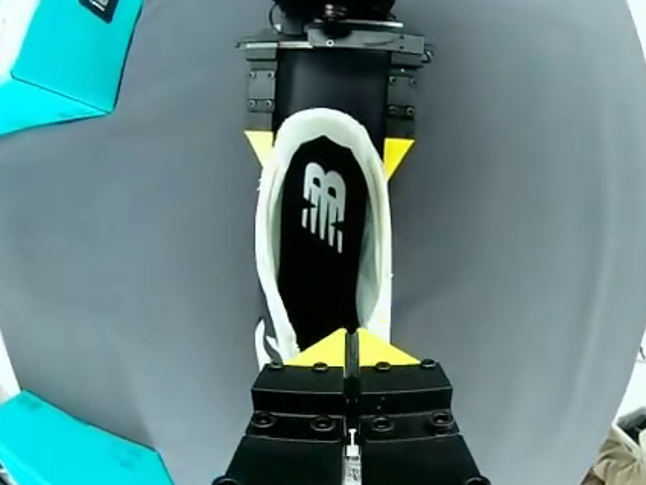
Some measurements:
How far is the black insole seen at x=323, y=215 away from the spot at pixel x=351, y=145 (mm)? Between the black insole seen at x=323, y=215 and the spot at pixel x=351, y=145, the distance is 69 millimetres.
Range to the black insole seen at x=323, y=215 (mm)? Looking through the camera, the black insole seen at x=323, y=215 is about 221 millimetres away.
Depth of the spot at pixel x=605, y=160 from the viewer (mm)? The spot at pixel x=605, y=160 appears at a camera distance of 241 millimetres.
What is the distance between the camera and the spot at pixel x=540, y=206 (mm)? The distance between the lens and the spot at pixel x=540, y=206 is 252 millimetres.
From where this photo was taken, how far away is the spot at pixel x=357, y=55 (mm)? Looking through the camera, the spot at pixel x=357, y=55 is about 186 millimetres away.
